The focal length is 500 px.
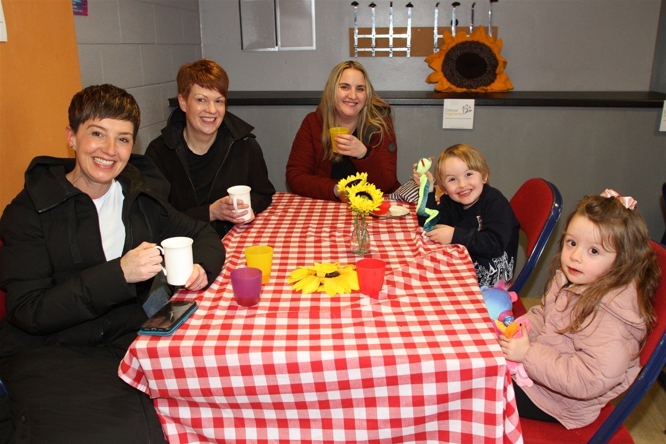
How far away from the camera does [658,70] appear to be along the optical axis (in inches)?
133

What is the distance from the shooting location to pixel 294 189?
251 centimetres

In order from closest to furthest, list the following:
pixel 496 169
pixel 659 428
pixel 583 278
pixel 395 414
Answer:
pixel 395 414
pixel 583 278
pixel 659 428
pixel 496 169

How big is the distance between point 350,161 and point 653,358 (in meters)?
1.80

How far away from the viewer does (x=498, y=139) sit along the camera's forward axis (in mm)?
3209

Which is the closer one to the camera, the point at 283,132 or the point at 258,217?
the point at 258,217

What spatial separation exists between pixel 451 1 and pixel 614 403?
268 centimetres

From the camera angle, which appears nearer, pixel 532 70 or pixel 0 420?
pixel 0 420

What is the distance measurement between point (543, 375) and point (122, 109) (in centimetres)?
144

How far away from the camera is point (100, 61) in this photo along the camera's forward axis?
7.98 feet

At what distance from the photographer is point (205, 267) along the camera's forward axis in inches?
59.4

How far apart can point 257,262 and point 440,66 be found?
2.48m

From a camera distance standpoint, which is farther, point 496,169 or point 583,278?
point 496,169

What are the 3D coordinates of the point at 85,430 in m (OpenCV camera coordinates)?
(-0.59, 0.50, 1.21)

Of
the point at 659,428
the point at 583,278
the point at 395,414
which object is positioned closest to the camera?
the point at 395,414

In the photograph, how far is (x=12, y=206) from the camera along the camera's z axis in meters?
1.45

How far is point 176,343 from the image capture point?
3.92ft

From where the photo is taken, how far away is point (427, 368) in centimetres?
112

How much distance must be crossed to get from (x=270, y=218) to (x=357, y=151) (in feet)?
1.81

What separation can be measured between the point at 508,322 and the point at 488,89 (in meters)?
2.31

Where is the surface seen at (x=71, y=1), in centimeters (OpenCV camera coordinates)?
(-113, -95, 217)

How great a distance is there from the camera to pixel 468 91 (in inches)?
134

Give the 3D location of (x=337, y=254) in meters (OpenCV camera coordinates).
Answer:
(0.01, 0.11, 1.73)
